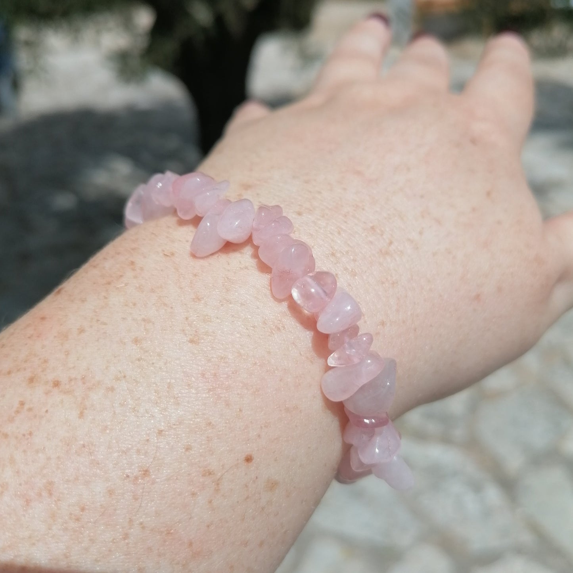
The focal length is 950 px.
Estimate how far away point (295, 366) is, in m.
0.155
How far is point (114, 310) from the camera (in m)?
0.154
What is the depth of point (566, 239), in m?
0.184
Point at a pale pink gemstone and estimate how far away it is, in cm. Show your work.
Location: (351, 377)
Edge pixels: (324, 393), (382, 359)
Apparent size = sqrt((382 - 324)^2 + (393 - 359)^2) = 67 px
True size: about 1.1 cm
Depth = focal length * true size / apparent size = 950 * 1.1 / 67 = 15.6 cm
